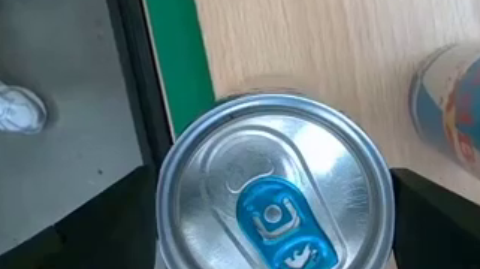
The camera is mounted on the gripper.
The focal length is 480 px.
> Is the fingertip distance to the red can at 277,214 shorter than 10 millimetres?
no
